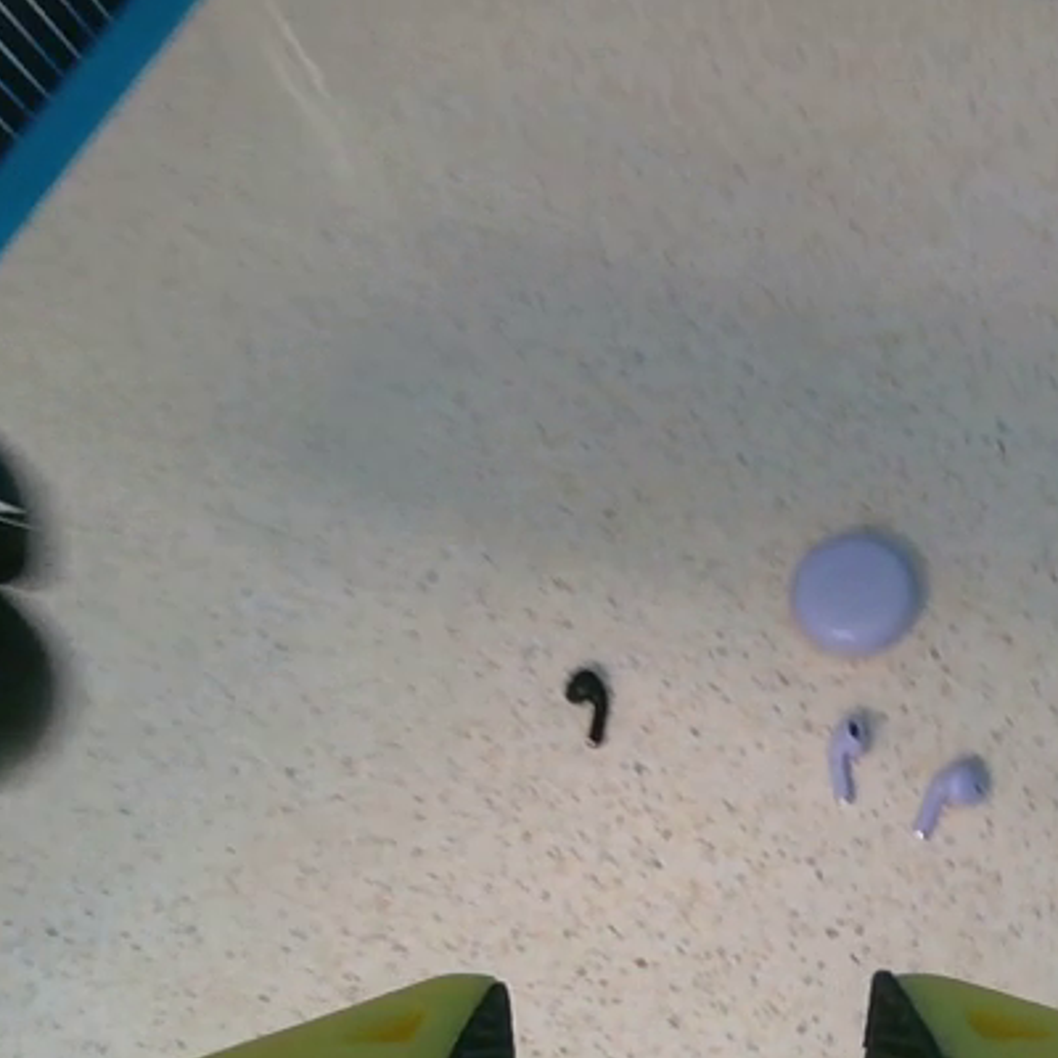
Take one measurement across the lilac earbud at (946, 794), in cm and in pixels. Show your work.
True span: about 3.0 cm
Edges: (918, 812), (988, 769)
Apparent span = sqrt((988 - 918)^2 + (812 - 769)^2) = 82 px
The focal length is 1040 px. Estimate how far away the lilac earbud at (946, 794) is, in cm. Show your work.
Distance from the camera = focal length * true span / apparent span = 1040 * 3.0 / 82 = 38.0 cm
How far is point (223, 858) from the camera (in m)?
0.437
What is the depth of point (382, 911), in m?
0.412
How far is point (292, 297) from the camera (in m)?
0.558
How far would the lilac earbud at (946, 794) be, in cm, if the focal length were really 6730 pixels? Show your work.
Distance from the camera = focal length * true span / apparent span = 6730 * 3.0 / 82 = 246.2 cm
